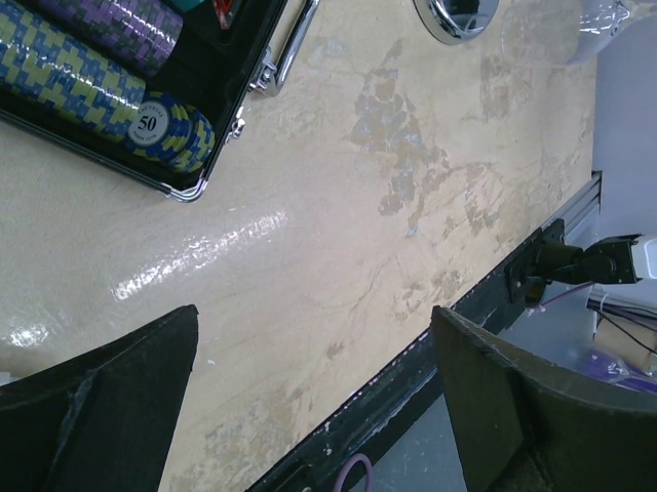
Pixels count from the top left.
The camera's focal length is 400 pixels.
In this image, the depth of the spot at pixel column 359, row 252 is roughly 16.1 inches.
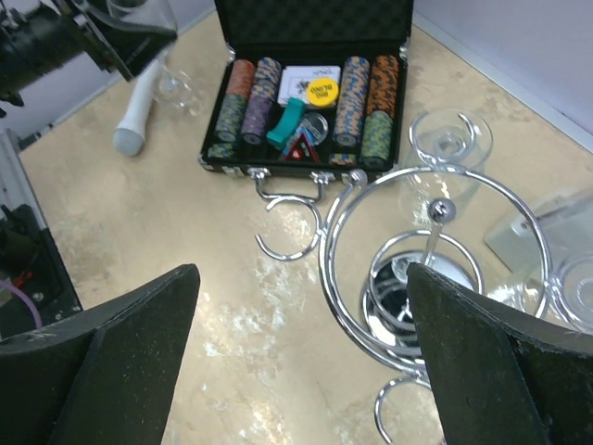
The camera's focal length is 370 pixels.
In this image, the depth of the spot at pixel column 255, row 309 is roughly 19.6 inches.
